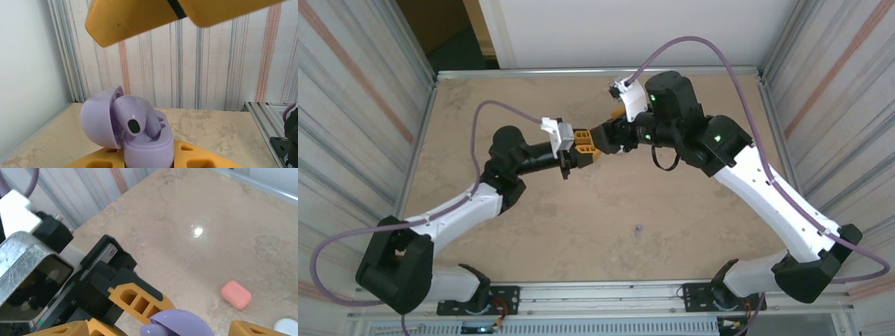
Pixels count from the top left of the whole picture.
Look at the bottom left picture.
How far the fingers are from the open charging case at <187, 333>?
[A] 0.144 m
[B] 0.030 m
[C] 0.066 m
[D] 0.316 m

B

